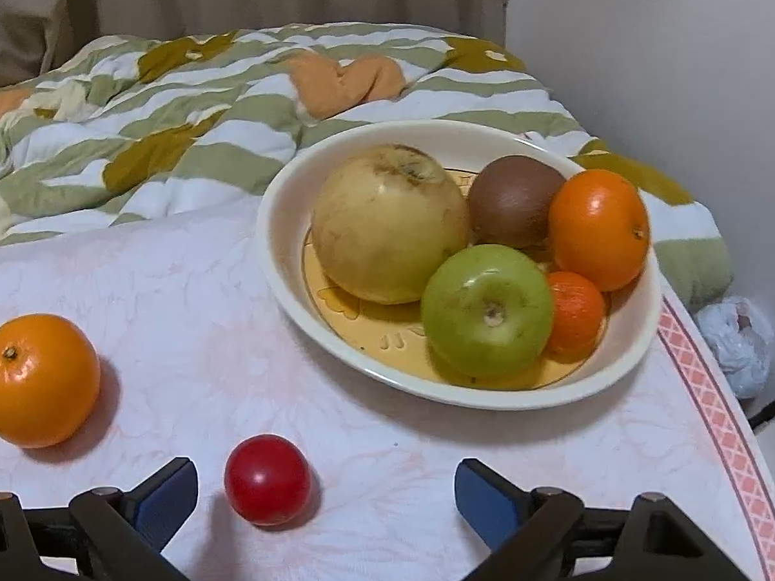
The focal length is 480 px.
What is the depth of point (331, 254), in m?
0.199
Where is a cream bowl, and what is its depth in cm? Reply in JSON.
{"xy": [633, 342], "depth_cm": 17.1}
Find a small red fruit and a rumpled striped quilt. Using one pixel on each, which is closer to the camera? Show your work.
Small red fruit: pixel (269, 480), depth ~ 15.6 cm
Rumpled striped quilt: pixel (124, 123), depth ~ 72.2 cm
Comparison: 15.6 < 72.2
Closer to the camera: small red fruit
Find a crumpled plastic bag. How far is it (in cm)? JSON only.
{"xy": [736, 335], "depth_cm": 51.7}
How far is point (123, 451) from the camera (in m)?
0.188
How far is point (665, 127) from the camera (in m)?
0.619
